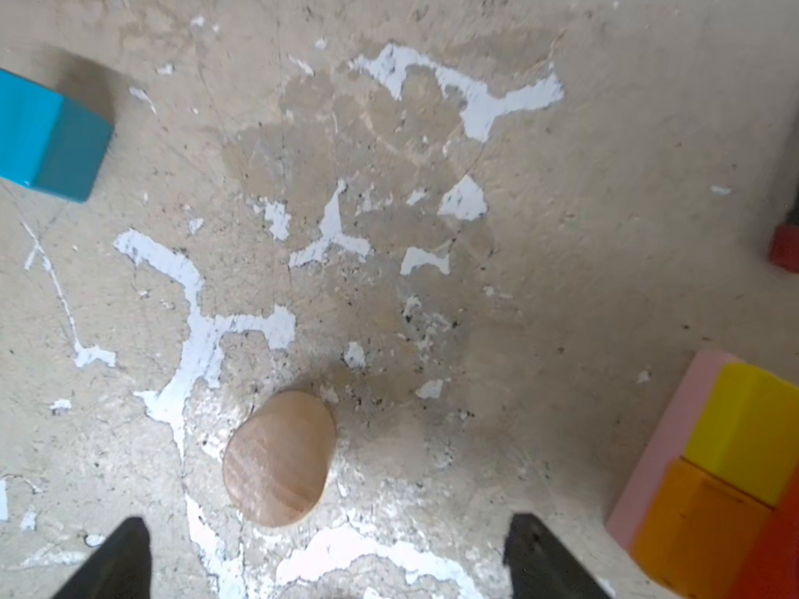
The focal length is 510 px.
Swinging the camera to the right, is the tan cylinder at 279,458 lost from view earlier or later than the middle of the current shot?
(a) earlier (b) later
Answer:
a
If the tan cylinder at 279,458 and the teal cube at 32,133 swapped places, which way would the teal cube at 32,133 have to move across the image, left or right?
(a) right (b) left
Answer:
a
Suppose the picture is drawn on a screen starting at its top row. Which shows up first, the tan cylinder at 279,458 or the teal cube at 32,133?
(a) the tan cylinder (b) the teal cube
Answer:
b
